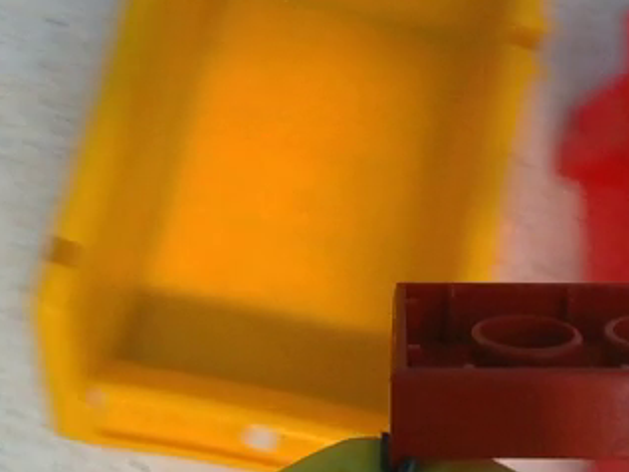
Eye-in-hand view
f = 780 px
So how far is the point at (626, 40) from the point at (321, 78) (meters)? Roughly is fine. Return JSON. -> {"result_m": 0.13}
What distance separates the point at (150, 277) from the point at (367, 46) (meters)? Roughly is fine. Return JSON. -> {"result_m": 0.12}
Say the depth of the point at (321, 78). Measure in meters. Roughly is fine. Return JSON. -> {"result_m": 0.29}
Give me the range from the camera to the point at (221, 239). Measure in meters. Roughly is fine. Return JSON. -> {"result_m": 0.29}
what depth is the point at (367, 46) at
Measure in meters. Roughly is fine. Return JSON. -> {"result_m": 0.30}
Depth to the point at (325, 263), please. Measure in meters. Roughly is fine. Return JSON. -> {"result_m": 0.29}
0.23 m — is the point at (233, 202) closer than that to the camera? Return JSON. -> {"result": false}
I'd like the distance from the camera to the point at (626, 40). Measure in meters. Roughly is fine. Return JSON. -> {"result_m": 0.30}
